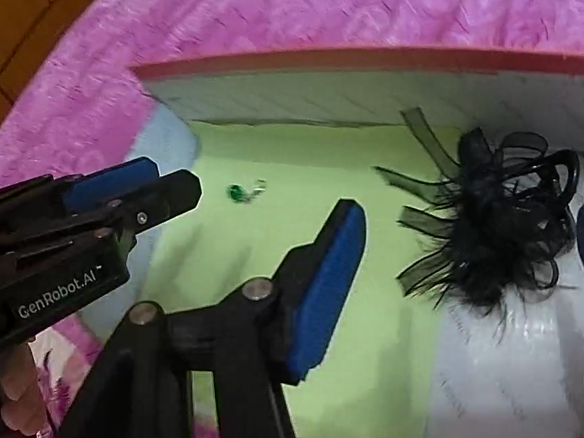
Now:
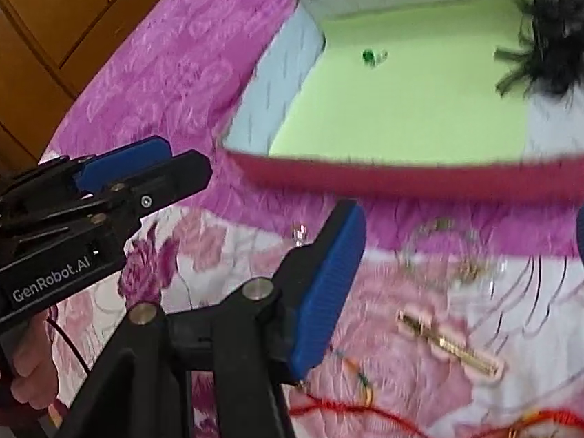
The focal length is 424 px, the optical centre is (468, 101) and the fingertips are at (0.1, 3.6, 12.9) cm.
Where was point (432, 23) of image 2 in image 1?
[320, 149]
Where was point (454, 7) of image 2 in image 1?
[348, 132]
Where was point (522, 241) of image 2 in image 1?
out of view
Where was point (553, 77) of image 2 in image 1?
[480, 276]
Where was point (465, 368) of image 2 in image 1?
out of view
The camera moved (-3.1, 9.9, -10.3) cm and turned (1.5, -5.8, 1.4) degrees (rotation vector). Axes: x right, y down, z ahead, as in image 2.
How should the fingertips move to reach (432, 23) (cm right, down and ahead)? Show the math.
Match in image 1: (320, 149)
Lens distortion: small
With the camera's turn undone = (320, 149) rotated by (-1.5, 5.8, -1.4) degrees = (368, 162)
Shift in y = 162 - 23 = 139 px
Pixels from centre = 162 - 101 = 61 px
Depth = (focal length · move down - pixels from centre · move ahead) / shift = (424 · 9.9 - 61 · (-10.3)) / 139 = (4197.6 - (-628.3)) / 139 = 4825.9 / 139 = 34.7 cm
Right of the camera = (x - centre x) · depth / focal length = (432 - 468) · 34.7 / 424 = -2.9 cm
Down from the camera = (y - centre y) · depth / focal length = (23 - 101) · 34.7 / 424 = -6.4 cm
From the fingertips = (right, down, depth) - fingertips = (-2.9, -6.4, 34.7) - (0.1, 3.6, 12.9) = (-3.0, -10.0, 21.8) cm
Between the fingers? no
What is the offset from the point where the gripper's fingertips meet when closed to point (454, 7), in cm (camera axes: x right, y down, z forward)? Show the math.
Match in image 1: (348, 132)
Lens distortion: small
With the camera's turn undone = (348, 132) rotated by (-1.5, 5.8, -1.4) degrees = (394, 145)
Shift in y = 145 - 7 = 138 px
Pixels from centre = 145 - 101 = 44 px
Depth = (focal length · move down - pixels from centre · move ahead) / shift = (424 · 9.9 - 44 · (-10.3)) / 138 = (4197.6 - (-453.2)) / 138 = 4650.8 / 138 = 33.7 cm
Right of the camera = (x - centre x) · depth / focal length = (454 - 468) · 33.7 / 424 = -1.1 cm
Down from the camera = (y - centre y) · depth / focal length = (7 - 101) · 33.7 / 424 = -7.5 cm
From the fingertips = (right, down, depth) - fingertips = (-1.1, -7.5, 33.7) - (0.1, 3.6, 12.9) = (-1.2, -11.1, 20.8) cm
Between the fingers? no
